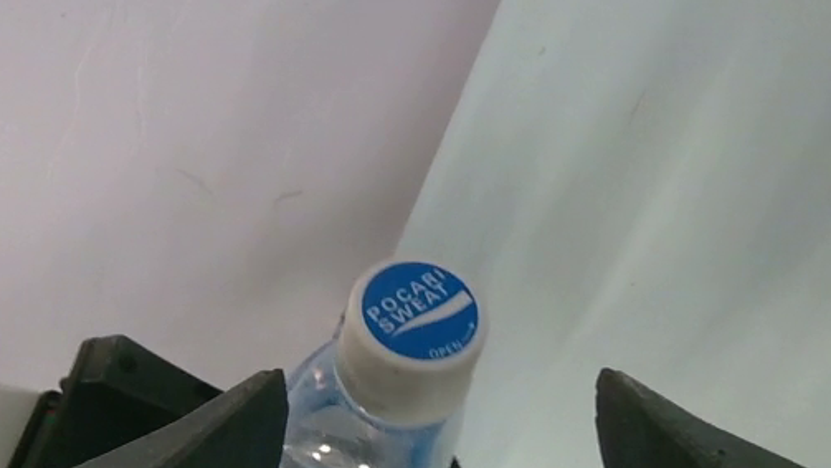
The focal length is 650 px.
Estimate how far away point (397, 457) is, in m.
0.161
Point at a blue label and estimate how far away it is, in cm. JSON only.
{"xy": [422, 311], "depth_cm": 13.6}
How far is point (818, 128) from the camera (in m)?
0.334
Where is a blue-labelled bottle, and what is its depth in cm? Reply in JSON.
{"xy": [374, 399], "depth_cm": 13.9}
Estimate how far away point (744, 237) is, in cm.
36.0
